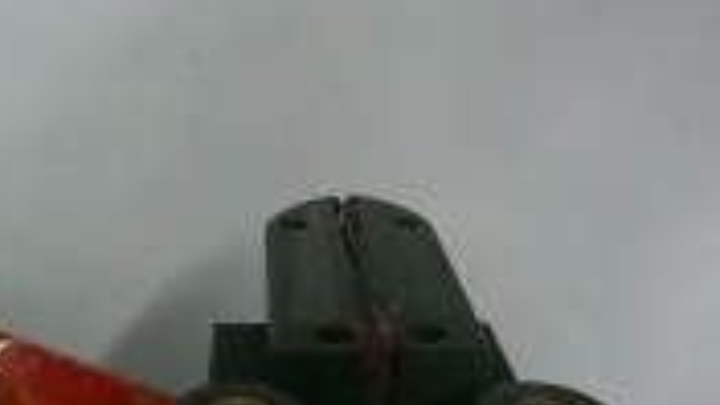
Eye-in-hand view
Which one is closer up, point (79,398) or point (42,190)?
point (79,398)
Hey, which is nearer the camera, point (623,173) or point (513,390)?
point (513,390)
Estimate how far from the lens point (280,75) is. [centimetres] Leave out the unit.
14.6
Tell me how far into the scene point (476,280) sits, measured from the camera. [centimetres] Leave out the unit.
13.7
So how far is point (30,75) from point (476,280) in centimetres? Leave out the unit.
7.8
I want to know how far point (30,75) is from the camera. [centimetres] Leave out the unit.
13.9
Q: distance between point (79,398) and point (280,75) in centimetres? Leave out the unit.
7.0
